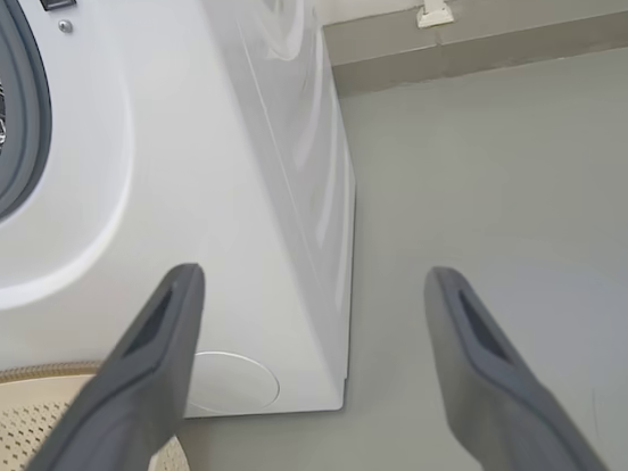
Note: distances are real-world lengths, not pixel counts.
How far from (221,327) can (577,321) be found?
0.369m

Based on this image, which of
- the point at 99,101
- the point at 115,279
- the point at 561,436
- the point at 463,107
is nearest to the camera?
the point at 561,436

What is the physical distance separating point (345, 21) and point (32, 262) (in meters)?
0.915

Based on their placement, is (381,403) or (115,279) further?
(381,403)

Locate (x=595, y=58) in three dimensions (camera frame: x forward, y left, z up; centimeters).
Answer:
(100.7, -50.8, 31.9)

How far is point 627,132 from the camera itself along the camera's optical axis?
823mm

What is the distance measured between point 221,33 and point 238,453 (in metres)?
0.420

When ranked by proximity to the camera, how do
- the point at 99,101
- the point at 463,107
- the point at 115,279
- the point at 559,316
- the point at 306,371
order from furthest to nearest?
the point at 463,107 > the point at 559,316 > the point at 306,371 > the point at 115,279 > the point at 99,101

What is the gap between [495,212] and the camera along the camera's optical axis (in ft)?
2.502

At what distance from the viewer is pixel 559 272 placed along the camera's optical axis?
65.9 cm

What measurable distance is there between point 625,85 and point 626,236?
37.6cm

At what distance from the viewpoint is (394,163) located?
0.903 m

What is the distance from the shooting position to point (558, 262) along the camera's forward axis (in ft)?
2.196

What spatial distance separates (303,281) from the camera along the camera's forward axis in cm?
46.4

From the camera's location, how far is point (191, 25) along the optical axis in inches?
12.41

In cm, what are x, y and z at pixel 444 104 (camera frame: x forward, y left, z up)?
(101.2, -23.5, 23.7)

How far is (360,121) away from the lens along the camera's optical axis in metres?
1.036

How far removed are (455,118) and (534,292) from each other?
0.415 meters

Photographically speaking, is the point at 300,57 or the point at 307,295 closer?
the point at 307,295

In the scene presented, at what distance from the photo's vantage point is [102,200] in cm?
42.5

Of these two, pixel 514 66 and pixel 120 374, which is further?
pixel 514 66

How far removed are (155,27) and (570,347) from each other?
0.494 m

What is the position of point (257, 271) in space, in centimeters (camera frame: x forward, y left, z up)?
(44.4, 4.4, -2.7)
